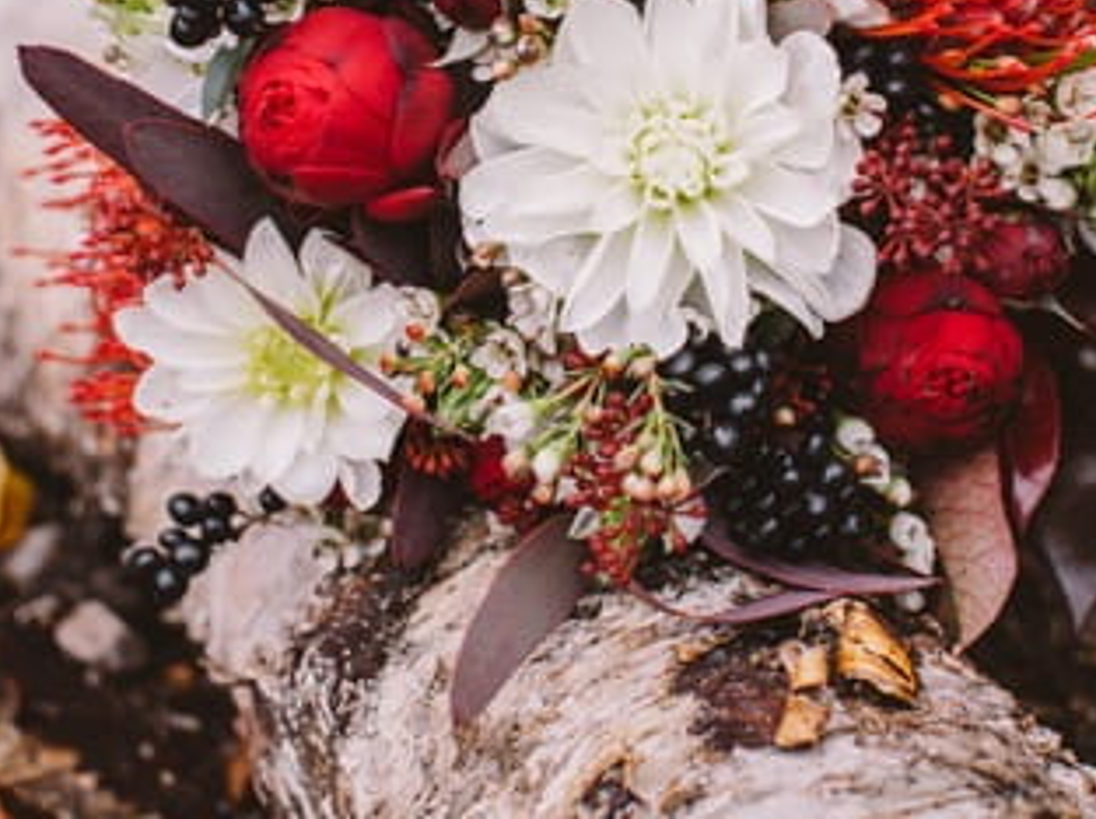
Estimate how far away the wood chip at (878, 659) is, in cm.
114.2
